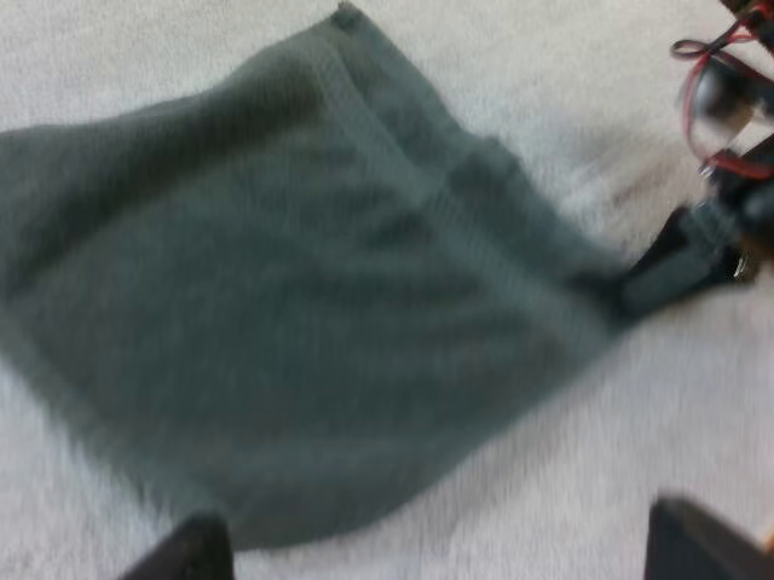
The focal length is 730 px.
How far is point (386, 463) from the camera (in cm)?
34.1
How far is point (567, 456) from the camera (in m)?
0.378
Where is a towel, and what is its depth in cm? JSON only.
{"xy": [279, 302], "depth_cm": 36.0}
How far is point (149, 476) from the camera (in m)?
0.312
